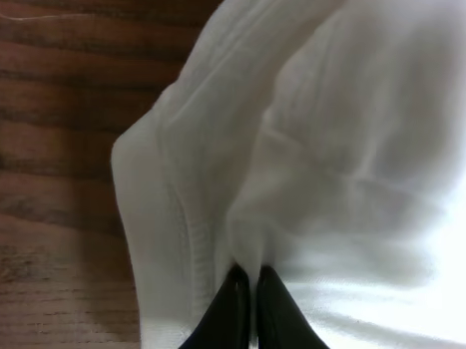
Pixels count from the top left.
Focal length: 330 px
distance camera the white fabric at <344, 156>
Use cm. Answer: 8.9 cm.
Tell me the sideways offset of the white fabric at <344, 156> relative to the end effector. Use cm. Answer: 2.6 cm right.
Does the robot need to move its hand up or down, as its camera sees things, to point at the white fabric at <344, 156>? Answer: Up.
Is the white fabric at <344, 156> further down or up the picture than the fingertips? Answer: Up.
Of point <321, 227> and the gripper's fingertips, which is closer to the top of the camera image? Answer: Point <321, 227>.
